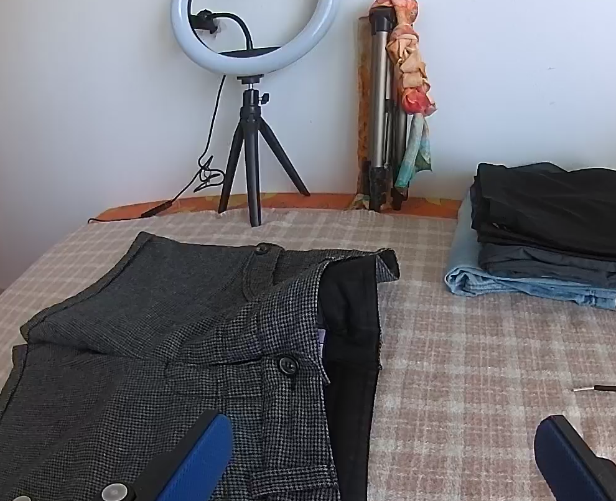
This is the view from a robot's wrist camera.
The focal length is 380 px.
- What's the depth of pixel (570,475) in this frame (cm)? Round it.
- About 6 centimetres.
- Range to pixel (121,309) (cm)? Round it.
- About 38 centimetres.
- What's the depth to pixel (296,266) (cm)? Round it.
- About 41 centimetres.
